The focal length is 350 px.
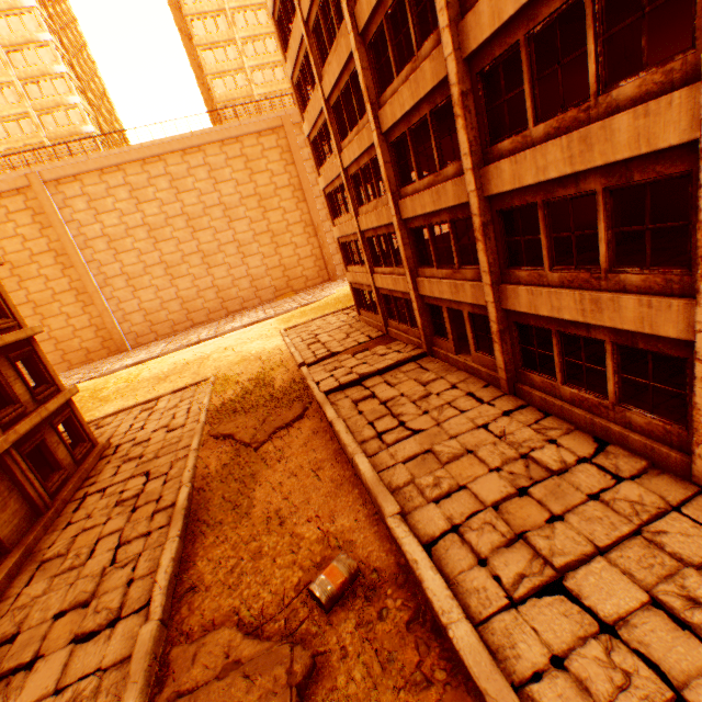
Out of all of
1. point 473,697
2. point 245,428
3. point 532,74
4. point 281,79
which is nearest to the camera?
point 473,697

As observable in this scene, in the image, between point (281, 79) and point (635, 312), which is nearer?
point (635, 312)

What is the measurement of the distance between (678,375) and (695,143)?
20.4 feet

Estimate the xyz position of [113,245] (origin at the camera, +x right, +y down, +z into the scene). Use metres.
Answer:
(-24.55, -10.94, 36.28)

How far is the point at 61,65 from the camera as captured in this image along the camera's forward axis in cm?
3875

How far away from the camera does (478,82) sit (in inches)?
318

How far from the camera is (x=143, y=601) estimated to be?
8.18m

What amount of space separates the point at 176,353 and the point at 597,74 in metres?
31.2

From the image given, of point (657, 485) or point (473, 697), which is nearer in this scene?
point (473, 697)

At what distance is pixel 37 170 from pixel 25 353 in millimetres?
29670

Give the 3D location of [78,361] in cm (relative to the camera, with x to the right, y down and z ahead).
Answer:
(-2934, 112, 3778)

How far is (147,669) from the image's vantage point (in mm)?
6527

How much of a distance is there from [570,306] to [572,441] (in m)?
3.19

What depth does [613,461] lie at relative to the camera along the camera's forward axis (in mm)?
7391

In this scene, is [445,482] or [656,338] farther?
[445,482]

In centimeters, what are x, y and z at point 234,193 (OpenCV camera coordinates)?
(-1278, -1722, 3841)

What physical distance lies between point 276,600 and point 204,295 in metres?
38.0

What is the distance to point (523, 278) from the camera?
8.87 metres

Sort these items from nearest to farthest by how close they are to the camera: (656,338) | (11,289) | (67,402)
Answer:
(656,338), (67,402), (11,289)

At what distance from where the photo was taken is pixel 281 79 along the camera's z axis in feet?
149

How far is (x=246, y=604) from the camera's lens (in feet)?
21.9

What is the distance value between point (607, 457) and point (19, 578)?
1588 cm

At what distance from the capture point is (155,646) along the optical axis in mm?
6965
